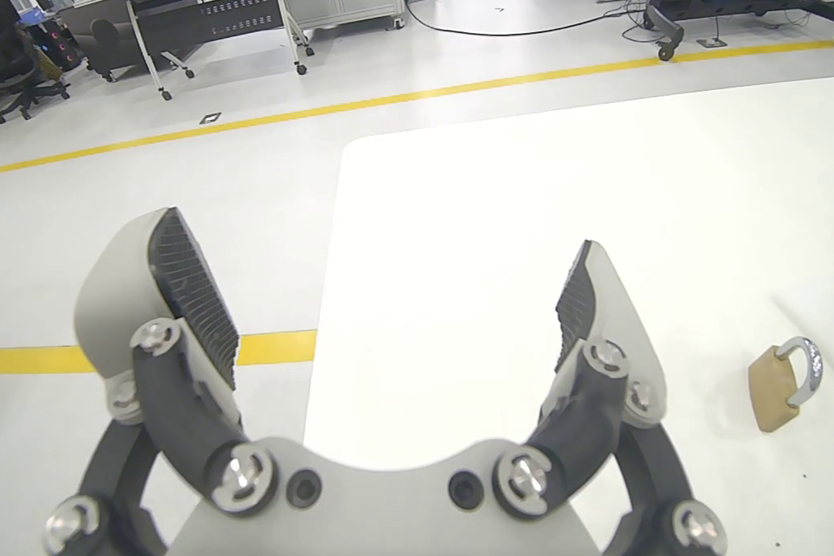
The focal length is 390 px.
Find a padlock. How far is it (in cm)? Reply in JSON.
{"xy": [775, 393], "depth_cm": 22.1}
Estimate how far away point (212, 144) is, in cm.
201.8
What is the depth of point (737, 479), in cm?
21.2
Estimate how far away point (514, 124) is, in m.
0.493
